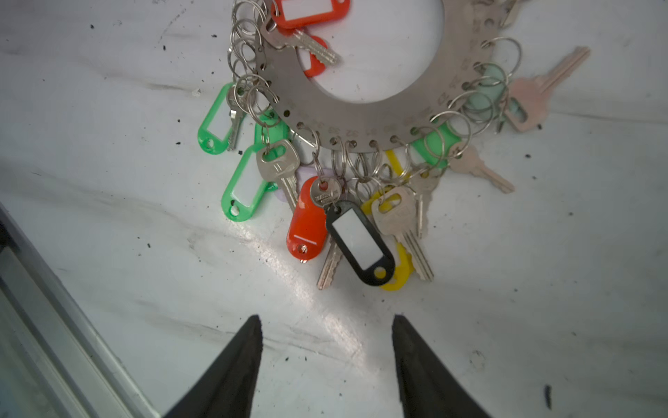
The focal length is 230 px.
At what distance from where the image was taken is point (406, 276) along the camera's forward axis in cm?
13.1

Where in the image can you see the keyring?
(361, 123)

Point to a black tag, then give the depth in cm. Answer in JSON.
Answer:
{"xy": [357, 242], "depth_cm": 13.1}

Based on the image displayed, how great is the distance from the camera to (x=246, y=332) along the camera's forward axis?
8.3cm

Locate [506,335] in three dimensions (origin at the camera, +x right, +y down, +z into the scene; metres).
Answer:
(0.098, 0.070, 0.126)

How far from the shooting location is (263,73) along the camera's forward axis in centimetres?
15.2

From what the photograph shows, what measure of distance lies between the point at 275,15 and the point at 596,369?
0.836 ft

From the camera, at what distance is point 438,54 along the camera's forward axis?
136 millimetres

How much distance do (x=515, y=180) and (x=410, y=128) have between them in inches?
2.46

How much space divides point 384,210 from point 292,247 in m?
0.059

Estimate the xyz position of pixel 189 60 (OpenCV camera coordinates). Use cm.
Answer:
(-9.5, -9.0, 16.5)

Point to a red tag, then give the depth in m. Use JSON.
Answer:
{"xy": [307, 224], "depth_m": 0.138}

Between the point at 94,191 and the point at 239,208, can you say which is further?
the point at 94,191

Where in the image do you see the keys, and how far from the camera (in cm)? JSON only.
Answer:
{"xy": [394, 213], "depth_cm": 13.4}

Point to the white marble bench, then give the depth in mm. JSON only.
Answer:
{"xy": [144, 217], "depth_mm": 168}

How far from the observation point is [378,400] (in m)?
0.136

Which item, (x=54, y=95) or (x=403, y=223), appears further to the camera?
(x=54, y=95)

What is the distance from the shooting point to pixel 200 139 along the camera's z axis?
0.159m

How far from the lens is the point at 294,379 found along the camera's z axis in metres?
0.145

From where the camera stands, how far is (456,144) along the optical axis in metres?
0.133

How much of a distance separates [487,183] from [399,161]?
0.159ft

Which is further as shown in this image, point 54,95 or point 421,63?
point 54,95
